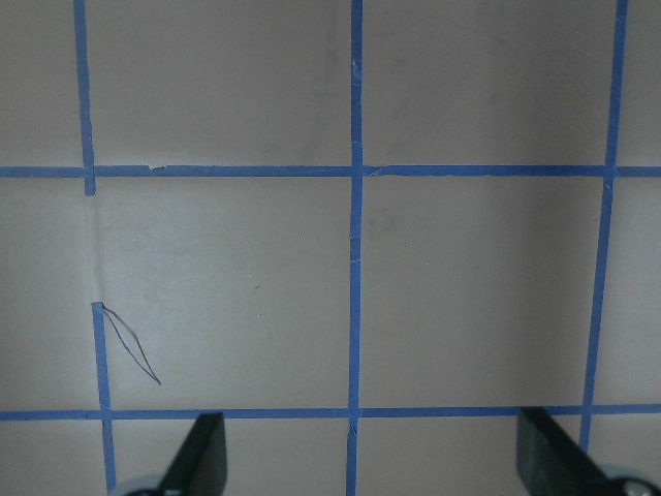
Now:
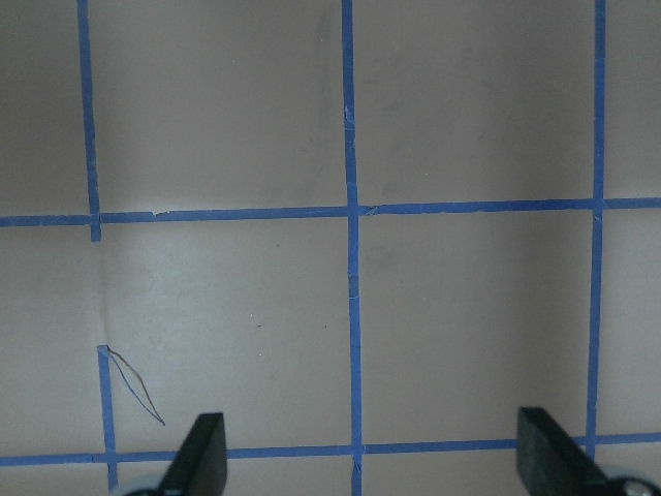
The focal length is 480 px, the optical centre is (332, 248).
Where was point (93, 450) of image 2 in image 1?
[87, 407]
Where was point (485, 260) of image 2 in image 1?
[491, 226]
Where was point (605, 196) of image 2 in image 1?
[617, 164]
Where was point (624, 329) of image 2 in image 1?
[628, 300]
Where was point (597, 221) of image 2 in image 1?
[607, 190]
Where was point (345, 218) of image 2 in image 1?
[348, 178]
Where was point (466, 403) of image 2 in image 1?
[464, 370]
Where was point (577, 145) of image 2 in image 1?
[592, 109]
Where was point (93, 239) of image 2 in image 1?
[87, 193]
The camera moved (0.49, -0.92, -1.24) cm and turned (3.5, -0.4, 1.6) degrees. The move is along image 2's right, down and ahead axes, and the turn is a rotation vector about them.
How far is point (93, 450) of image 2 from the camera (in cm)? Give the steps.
Match in image 1: (87, 407)
Lens distortion: small
With the camera's turn undone = (87, 407) rotated by (-3.5, 0.4, -1.6) degrees = (91, 447)
Parallax in y = 447 - 450 = -3 px, too small to triangulate
Depth by eye: about 47.9 cm
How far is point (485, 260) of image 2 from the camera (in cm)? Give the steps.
Match in image 1: (491, 226)
Lens distortion: small
With the camera's turn undone = (491, 226) rotated by (-3.5, 0.4, -1.6) degrees = (494, 251)
Parallax in x = 494 - 485 = 9 px, too small to triangulate
Depth by eye: about 47.0 cm
